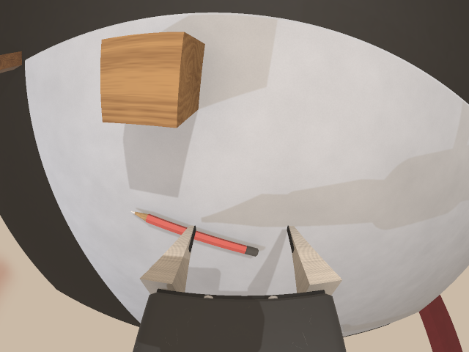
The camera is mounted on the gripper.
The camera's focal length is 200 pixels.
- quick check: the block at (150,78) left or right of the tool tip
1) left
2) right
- 1) left
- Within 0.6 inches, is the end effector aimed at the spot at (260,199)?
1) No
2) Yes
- 1) No
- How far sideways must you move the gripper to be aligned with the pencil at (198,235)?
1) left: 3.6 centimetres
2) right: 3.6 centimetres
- 1) left: 3.6 centimetres
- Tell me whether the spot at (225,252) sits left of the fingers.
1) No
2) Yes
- 2) Yes
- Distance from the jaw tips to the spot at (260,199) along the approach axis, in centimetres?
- 0.6 centimetres
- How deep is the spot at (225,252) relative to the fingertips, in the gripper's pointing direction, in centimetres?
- 0.7 centimetres
